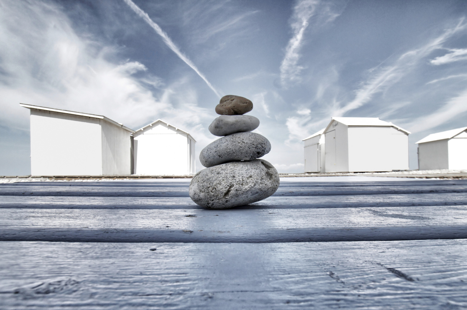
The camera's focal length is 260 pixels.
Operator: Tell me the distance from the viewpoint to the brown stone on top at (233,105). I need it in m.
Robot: About 0.337 meters from the camera.
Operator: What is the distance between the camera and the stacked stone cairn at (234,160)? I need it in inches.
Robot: 12.8 inches, roughly.
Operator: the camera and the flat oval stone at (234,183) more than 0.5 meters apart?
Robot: nope
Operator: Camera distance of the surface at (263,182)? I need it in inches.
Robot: It's roughly 12.2 inches from the lens.
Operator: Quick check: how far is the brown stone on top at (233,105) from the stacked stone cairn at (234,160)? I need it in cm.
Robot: About 7.2 centimeters.
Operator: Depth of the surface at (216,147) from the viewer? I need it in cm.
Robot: Somewhere near 32.5 centimeters.
